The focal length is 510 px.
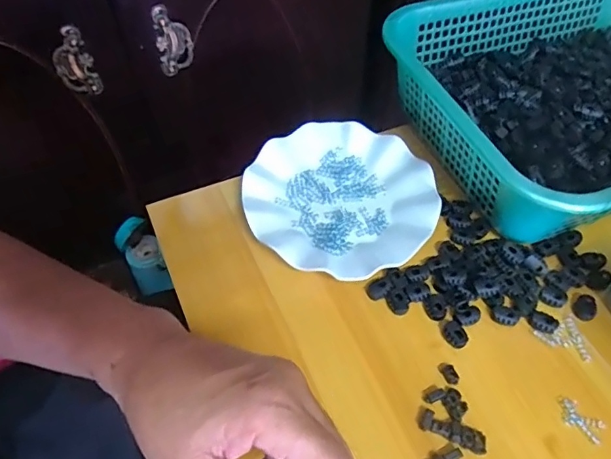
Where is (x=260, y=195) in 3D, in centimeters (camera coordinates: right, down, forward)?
(-4.3, -3.3, 49.1)

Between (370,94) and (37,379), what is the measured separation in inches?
22.32

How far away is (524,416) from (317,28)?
533mm

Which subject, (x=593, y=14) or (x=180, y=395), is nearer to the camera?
(x=180, y=395)

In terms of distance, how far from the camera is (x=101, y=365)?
269 mm

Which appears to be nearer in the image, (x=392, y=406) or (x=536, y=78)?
(x=392, y=406)

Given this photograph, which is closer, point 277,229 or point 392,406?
point 392,406

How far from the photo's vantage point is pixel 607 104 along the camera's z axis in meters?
0.51

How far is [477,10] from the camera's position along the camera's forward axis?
0.57 metres

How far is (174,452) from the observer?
9.34 inches

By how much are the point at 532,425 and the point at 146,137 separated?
22.07 inches

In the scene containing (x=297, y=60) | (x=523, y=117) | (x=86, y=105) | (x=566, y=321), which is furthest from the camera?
(x=297, y=60)

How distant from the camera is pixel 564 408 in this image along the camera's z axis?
386 millimetres

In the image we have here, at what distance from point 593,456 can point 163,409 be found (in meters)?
0.31

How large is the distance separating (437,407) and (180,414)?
0.22 m

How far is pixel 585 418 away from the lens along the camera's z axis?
38.2 cm

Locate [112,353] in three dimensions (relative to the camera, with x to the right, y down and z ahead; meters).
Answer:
(-0.103, 0.066, 0.270)

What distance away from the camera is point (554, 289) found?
445 millimetres

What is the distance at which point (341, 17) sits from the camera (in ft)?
2.25

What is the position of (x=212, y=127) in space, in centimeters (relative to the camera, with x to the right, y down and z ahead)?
(-13.1, -14.3, 71.4)

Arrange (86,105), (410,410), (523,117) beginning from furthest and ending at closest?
(86,105) > (523,117) > (410,410)

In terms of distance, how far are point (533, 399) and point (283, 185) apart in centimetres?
28.8

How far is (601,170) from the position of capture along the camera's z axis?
18.43 inches
